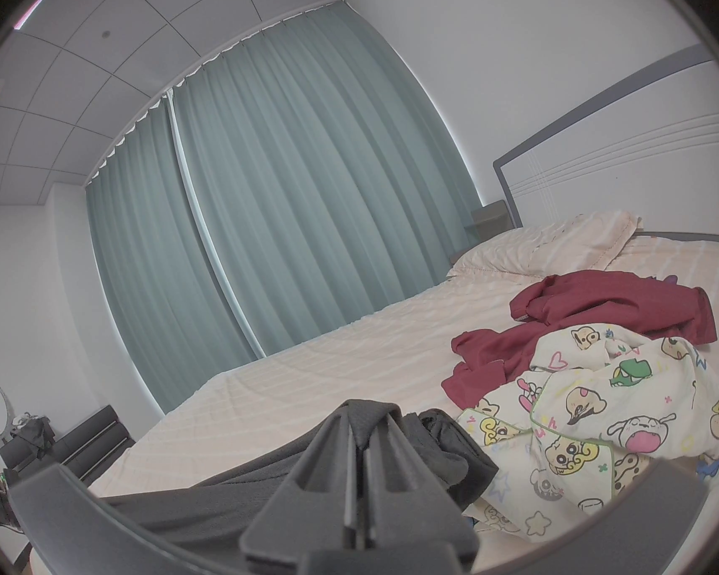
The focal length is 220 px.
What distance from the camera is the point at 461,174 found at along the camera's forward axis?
128.3 cm

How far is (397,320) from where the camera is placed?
2.580 ft

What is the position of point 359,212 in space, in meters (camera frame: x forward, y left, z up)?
(1.309, -0.004, 0.465)

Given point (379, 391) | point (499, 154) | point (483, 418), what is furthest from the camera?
point (499, 154)

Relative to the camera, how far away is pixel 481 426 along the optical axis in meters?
0.171

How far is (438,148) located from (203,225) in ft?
5.573

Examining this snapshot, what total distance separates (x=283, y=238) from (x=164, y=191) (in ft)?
3.776

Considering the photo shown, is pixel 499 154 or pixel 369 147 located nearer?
pixel 499 154

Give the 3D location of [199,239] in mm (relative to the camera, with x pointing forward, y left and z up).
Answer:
(1324, 1147, 359)

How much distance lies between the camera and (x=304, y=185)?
1.283 m

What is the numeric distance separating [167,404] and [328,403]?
235.7 cm

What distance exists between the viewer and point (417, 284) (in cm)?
137.1

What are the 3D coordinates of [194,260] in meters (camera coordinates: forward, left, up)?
(1.347, 1.211, 0.209)

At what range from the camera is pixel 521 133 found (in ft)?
2.289

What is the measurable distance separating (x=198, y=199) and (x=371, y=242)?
1.287m

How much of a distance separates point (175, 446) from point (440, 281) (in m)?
1.576

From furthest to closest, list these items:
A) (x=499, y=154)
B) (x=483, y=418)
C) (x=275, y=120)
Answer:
(x=275, y=120), (x=499, y=154), (x=483, y=418)

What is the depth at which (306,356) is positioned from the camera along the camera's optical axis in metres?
0.836

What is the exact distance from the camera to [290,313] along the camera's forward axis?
1.397m

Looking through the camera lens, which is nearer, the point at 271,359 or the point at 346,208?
the point at 271,359

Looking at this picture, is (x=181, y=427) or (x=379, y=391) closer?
(x=379, y=391)

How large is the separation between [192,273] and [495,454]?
184.5cm

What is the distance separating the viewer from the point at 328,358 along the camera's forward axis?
0.721 m
